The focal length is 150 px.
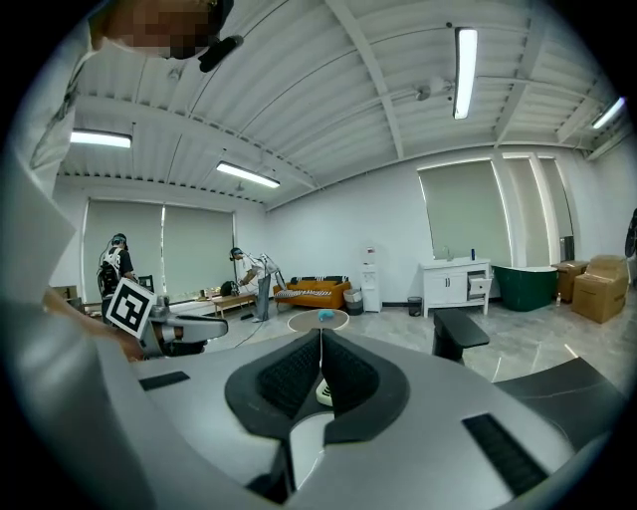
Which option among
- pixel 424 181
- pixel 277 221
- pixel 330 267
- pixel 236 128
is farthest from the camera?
pixel 277 221

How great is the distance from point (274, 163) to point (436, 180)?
2941 millimetres

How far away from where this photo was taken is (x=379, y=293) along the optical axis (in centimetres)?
256.3

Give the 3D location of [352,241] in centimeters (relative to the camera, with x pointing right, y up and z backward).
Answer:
(66.2, 29.2, -309.9)

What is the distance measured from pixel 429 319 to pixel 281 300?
300.2 centimetres

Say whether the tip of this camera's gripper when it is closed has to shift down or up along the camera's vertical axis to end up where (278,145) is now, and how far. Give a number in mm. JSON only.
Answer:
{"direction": "up", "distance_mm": 1814}

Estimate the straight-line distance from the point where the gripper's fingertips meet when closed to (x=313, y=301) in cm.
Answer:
287.7

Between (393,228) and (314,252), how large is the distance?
1886 mm

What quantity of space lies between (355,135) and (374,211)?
1420mm

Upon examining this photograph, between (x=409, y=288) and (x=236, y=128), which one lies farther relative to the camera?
(x=409, y=288)

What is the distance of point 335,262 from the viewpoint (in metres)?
3.333

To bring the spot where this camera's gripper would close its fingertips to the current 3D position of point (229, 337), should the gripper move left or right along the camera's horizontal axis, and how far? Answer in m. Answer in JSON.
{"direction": "left", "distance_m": 1.416}

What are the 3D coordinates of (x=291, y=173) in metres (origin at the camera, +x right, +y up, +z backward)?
(-0.575, 1.564, -2.644)

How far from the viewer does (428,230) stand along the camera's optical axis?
7.573 feet

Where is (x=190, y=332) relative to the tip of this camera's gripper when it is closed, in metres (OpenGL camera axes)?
(-0.187, -0.061, -0.060)

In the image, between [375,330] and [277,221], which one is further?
[277,221]

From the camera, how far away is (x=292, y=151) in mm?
2262

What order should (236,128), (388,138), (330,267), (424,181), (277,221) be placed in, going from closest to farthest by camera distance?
(236,128)
(388,138)
(424,181)
(330,267)
(277,221)

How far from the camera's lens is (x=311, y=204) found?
3.652m

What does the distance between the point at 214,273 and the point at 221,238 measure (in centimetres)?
91.1

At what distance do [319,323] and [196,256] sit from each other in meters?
3.329

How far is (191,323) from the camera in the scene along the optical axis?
17.3 centimetres

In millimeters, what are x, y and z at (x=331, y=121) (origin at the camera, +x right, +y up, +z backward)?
(148, 1860, -1669)

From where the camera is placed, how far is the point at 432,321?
178.2 cm

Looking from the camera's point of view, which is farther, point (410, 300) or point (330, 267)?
point (330, 267)

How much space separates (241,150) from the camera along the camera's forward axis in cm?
178.4

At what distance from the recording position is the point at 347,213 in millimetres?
3141
